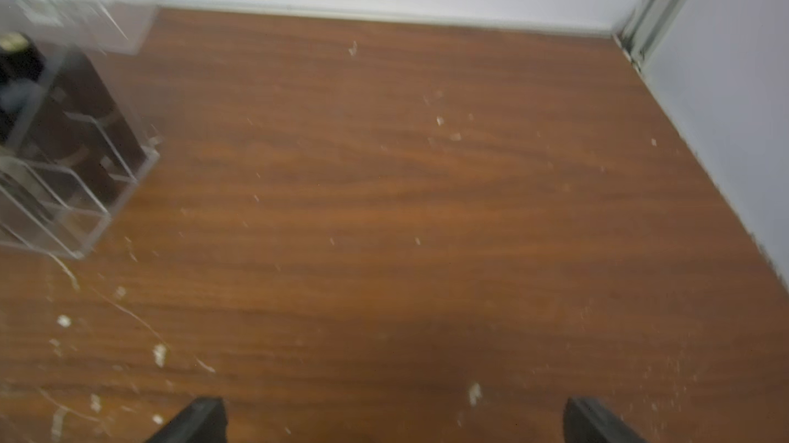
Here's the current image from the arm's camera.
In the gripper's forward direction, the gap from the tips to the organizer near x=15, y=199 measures 12 centimetres.
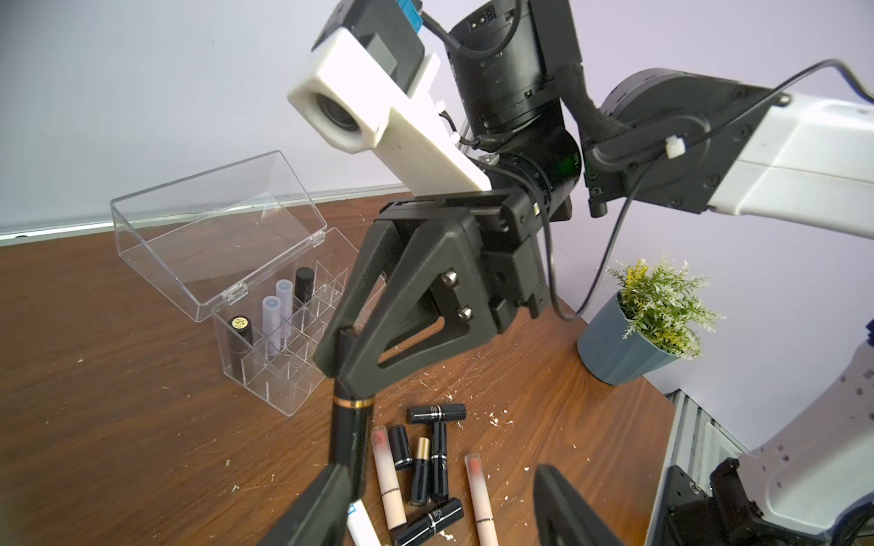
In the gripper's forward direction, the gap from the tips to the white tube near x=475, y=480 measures 16 centimetres.
